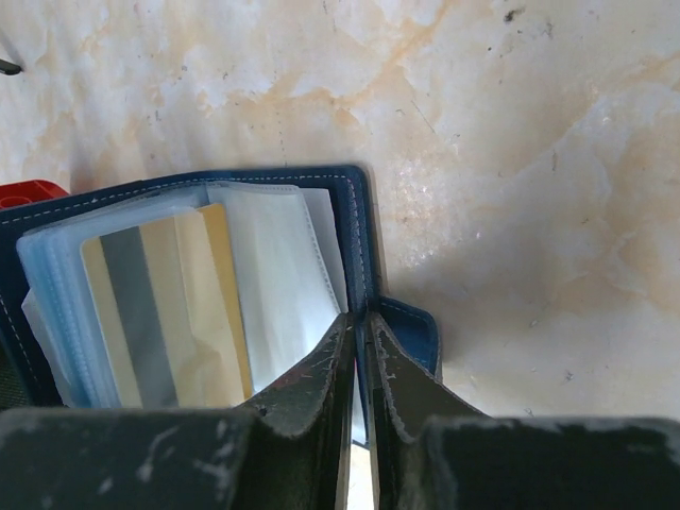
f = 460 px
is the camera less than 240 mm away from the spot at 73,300 Yep.
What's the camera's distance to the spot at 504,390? 132 mm.
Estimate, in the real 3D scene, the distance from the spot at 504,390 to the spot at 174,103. 158 mm.
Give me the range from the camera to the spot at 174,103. 183 mm.
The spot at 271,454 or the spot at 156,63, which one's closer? The spot at 271,454.
